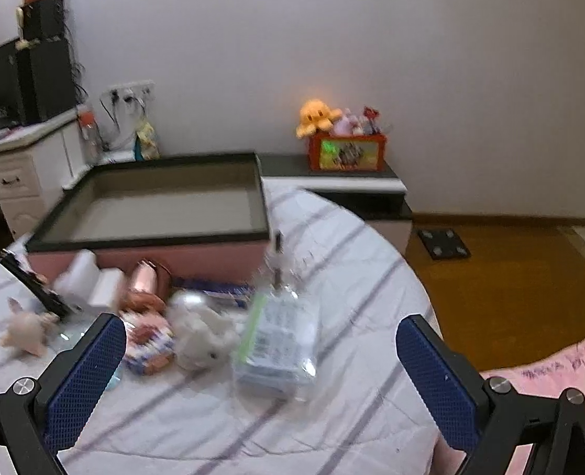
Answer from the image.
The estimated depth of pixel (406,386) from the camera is 22.6 cm.
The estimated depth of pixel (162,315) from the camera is 27.1 cm.
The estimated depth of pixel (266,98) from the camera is 139.5 cm.
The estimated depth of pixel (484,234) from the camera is 176.6 cm.
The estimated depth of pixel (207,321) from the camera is 22.8 cm.
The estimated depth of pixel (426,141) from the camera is 155.1 cm.
